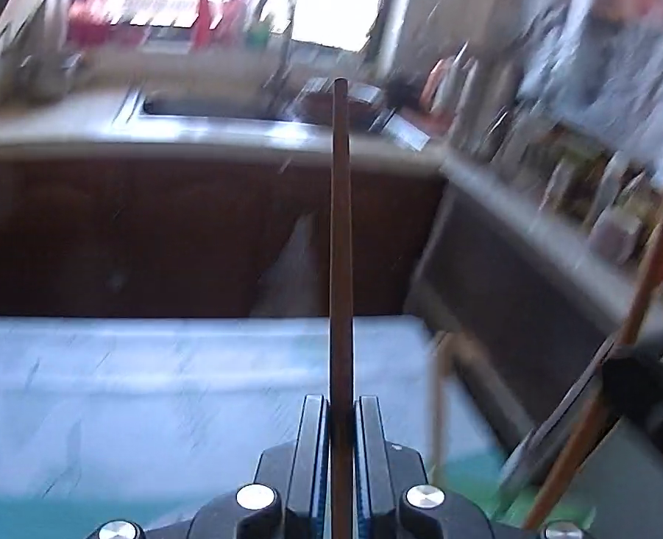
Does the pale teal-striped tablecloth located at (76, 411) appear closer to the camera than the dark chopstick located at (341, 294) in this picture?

No

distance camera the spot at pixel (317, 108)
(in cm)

106.3 centimeters

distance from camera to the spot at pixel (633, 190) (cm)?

74.7 centimeters

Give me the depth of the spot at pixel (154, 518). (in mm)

306 millimeters

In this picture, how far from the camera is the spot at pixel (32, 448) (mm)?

321 millimeters

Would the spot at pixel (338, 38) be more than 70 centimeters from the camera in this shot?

Yes

